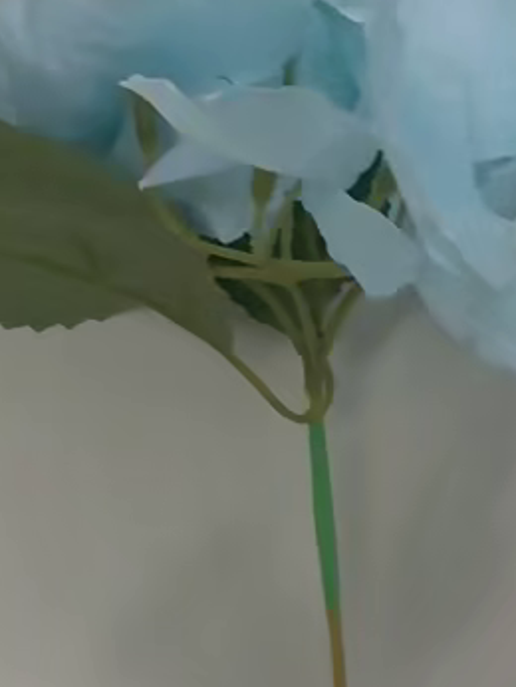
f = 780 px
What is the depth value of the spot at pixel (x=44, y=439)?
0.192 m

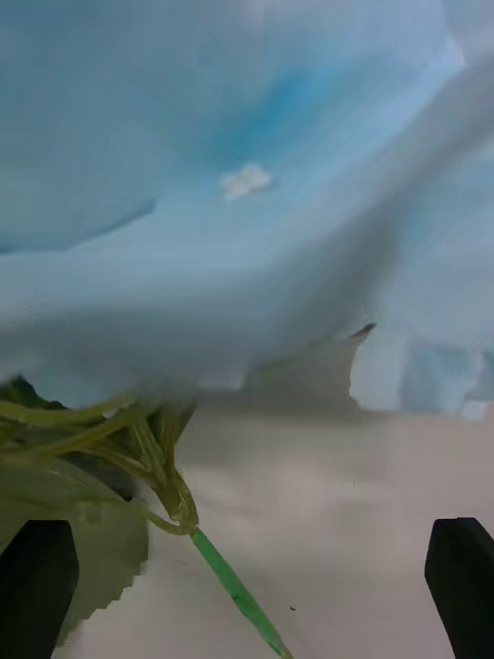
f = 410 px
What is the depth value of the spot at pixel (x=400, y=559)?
0.125 m

